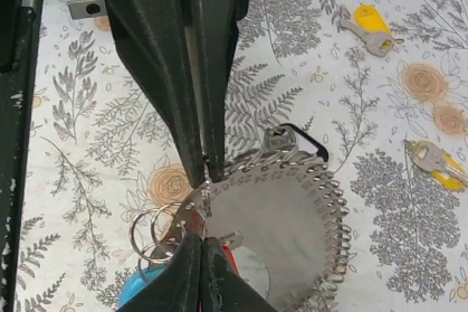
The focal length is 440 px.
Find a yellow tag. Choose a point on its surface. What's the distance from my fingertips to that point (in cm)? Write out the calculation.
Where the fingertips would meet: at (201, 247), depth ≈ 14.9 cm
Yellow tag: at (368, 17), depth ≈ 40.1 cm
Forward = object depth − fingertip depth = 40.1 − 14.9 = 25.2 cm
Right of the fingertips ≈ 15.2 cm
Down from the fingertips ≈ -18.1 cm
Straight-line distance = √(forward² + right² + down²) = √(25.2² + 15.2² + (-18.1)²) = 34.5 cm
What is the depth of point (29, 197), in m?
0.325
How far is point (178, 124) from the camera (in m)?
0.147
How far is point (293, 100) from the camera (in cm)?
36.6
